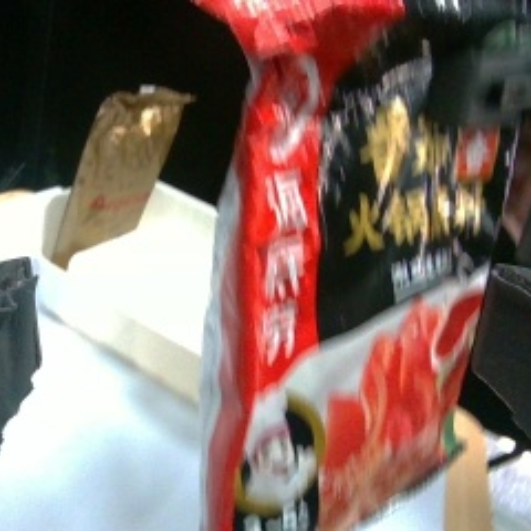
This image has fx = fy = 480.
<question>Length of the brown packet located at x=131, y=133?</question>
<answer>0.132 m</answer>
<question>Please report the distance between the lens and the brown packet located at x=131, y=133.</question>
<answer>0.344 m</answer>
